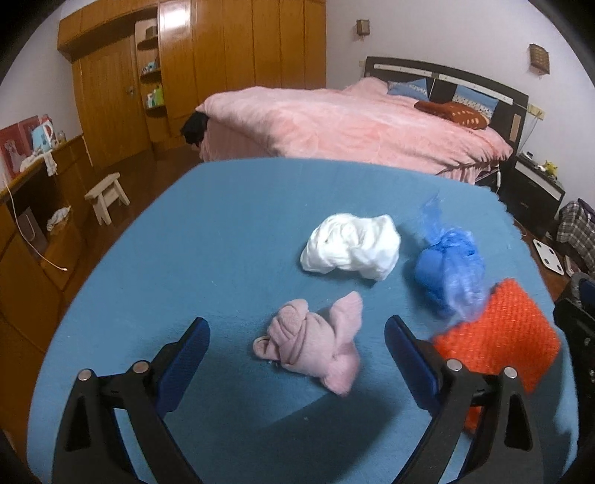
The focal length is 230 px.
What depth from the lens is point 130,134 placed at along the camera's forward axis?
215.5cm

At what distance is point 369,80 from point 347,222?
255.4 cm

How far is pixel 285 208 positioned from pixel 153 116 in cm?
299.5

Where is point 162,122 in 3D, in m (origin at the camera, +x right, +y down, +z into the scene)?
(-1.679, -1.630, 2.115)

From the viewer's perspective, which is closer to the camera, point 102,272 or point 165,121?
point 102,272

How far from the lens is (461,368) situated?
0.058m

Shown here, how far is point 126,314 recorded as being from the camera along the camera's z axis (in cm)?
15.6

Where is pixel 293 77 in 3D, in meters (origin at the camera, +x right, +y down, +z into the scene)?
(-0.055, -2.412, 2.453)

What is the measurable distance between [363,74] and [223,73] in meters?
1.727

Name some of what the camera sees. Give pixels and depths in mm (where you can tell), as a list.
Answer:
- blue-covered table (222,231): 233 mm
- blue plastic bag (448,268): 139 mm
- small white stool (108,194): 1143 mm
- white crumpled wad (351,247): 163 mm
- crumpled pink wad (316,342): 109 mm
- orange foam net (499,335)

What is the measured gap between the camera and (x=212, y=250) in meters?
0.213

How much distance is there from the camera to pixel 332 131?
1.581 ft

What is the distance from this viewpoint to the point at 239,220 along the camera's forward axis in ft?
0.812

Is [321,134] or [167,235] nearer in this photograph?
[167,235]

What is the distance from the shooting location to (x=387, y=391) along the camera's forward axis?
4.55 inches

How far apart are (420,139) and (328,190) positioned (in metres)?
0.523

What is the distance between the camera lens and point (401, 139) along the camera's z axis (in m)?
0.539

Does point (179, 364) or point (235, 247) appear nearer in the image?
point (179, 364)
